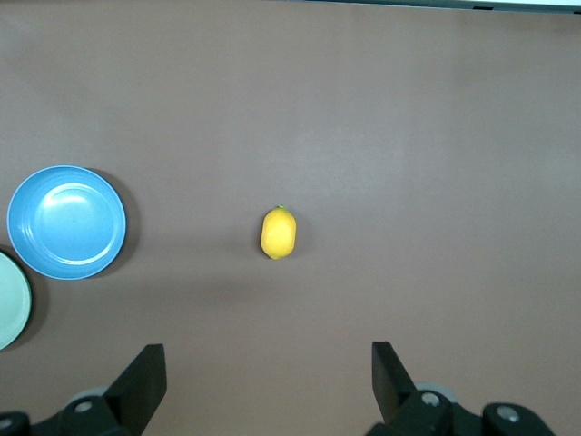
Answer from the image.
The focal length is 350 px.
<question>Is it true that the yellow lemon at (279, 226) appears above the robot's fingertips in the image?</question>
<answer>Yes.</answer>
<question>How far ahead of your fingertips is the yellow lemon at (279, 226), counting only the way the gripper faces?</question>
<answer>16.6 in along the approach axis.</answer>
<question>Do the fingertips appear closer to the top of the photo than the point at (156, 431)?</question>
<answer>Yes.</answer>
